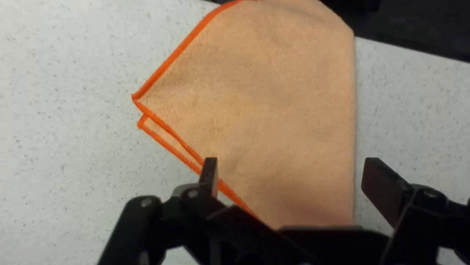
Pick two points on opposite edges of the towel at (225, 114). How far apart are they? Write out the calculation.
Actual span: about 18.9 cm
Endpoints: (143, 114), (354, 114)
Apparent span = 354 - 143 = 211 px
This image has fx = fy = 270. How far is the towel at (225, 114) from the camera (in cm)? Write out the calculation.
Distance = focal length * actual span / apparent span = 270 * 18.9 / 211 = 24.2 cm
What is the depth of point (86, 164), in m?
0.258
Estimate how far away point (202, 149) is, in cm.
24.4
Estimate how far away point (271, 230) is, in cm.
8.8
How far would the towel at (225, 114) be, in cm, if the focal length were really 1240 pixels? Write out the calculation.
Distance = focal length * actual span / apparent span = 1240 * 18.9 / 211 = 111.1 cm
